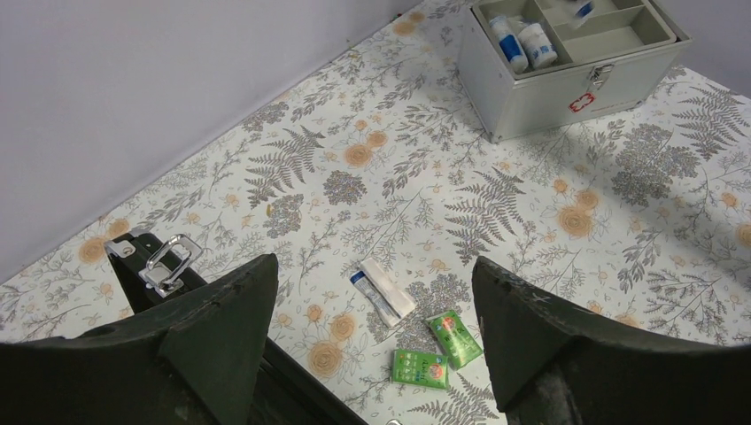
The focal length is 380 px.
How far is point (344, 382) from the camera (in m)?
0.427
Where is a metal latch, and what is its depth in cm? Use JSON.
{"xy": [158, 274], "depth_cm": 24.7}
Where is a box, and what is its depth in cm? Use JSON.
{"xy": [619, 52], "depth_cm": 48.2}
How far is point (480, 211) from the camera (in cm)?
51.8
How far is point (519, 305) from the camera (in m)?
0.098
